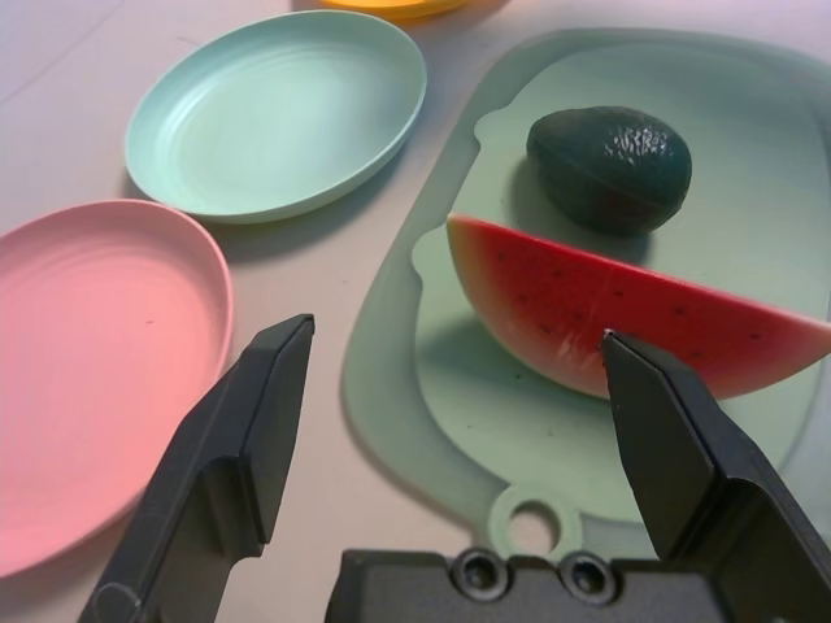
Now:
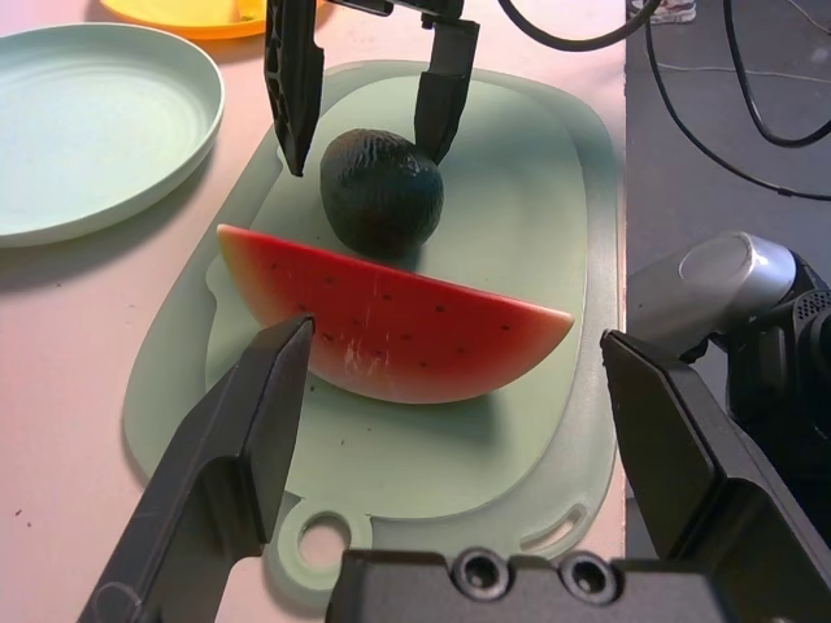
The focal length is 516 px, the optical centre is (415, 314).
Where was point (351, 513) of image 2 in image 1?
[560, 505]
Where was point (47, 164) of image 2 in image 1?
[268, 147]
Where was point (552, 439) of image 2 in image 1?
[786, 458]
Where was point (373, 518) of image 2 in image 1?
[582, 513]
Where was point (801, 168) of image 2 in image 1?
out of view
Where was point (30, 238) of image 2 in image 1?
[262, 217]
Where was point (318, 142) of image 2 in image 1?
[515, 121]
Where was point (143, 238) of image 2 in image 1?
[352, 217]
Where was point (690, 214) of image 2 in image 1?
out of view
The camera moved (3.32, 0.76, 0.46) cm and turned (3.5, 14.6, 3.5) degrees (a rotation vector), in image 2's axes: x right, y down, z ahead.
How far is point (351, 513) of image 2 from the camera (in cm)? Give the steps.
In image 1: (560, 505)
Lens distortion: small
Without the rotation = (560, 505) rotated by (-3.5, -14.6, -3.5) degrees = (439, 528)
Parallax in x = 439 - 351 = 88 px
Pixels from centre = 439 - 415 = 24 px
Depth = (focal length * move right - pixels from centre * move ahead) / parallax = (516 * 3.32 - 24 * 0.46) / 88 = (1713.12 - 11.04) / 88 = 1702.08 / 88 = 19.3 cm
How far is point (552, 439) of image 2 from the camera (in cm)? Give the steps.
In image 1: (786, 458)
Lens distortion: small
Without the rotation = (786, 458) rotated by (-3.5, -14.6, -3.5) degrees = (626, 454)
Parallax in x = 626 - 552 = 74 px
Pixels from centre = 626 - 415 = 211 px
Depth = (focal length * move right - pixels from centre * move ahead) / parallax = (516 * 3.32 - 211 * 0.46) / 74 = (1713.12 - 97.06) / 74 = 1616.06 / 74 = 21.8 cm
